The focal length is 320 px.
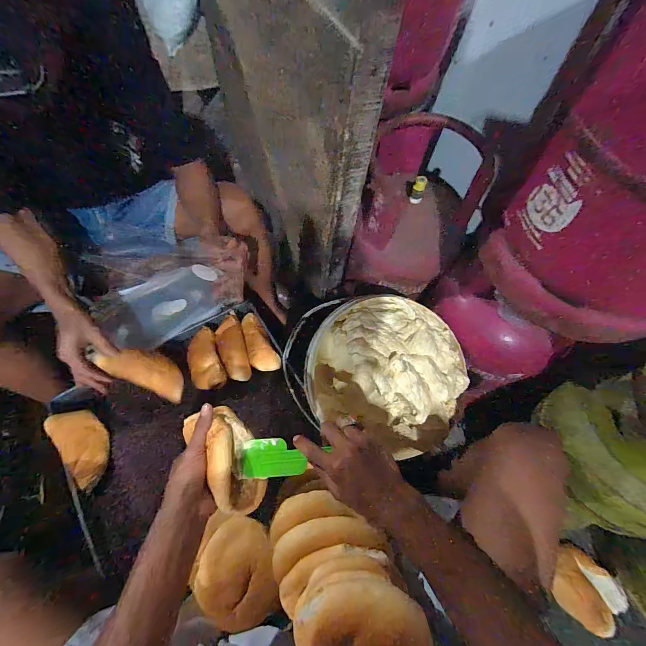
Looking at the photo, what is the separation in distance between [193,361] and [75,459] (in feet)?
0.864

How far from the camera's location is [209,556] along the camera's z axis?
0.496 metres

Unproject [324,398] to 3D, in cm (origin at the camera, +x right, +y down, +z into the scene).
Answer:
(0.2, 13.8, 58.5)

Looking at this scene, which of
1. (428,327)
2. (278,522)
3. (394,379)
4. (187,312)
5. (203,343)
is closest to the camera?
(278,522)

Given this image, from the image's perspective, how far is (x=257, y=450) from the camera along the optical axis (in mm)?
440

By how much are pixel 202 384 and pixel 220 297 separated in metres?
0.239

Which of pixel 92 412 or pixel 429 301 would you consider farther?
pixel 429 301

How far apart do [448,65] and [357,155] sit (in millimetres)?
492

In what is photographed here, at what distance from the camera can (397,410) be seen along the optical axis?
22.20 inches

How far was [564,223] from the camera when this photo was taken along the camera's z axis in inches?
14.47

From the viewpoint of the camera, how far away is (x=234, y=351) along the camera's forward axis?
26.64 inches

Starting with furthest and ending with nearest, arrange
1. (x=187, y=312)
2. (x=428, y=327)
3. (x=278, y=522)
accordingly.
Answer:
(x=187, y=312), (x=428, y=327), (x=278, y=522)

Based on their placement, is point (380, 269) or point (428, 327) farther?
point (380, 269)

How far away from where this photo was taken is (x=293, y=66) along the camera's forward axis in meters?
0.540

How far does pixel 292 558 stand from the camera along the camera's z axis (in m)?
0.409

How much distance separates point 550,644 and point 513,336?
438 mm

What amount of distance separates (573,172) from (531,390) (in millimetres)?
410

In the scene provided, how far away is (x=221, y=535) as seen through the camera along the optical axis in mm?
510

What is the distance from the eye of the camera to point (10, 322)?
692 millimetres

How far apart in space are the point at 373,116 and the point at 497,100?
43.0 centimetres

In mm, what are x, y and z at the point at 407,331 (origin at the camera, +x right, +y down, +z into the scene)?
(154, 16, 584)

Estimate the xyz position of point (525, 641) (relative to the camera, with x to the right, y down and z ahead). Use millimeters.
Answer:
(222, 349, 350)

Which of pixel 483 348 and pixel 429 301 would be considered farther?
pixel 429 301
